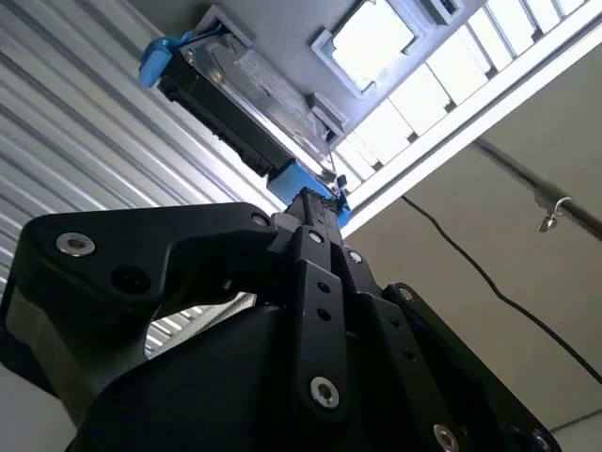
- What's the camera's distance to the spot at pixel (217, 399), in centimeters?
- About 6.4 centimeters.
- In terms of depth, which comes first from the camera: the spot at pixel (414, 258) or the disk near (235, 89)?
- The disk near (235, 89).
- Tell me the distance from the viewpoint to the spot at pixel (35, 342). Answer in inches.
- About 2.8 inches.
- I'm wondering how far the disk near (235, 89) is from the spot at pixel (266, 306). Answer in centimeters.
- About 11.1 centimeters.
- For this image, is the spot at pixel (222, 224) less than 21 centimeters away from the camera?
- Yes.
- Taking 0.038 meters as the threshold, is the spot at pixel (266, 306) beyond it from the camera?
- Yes.
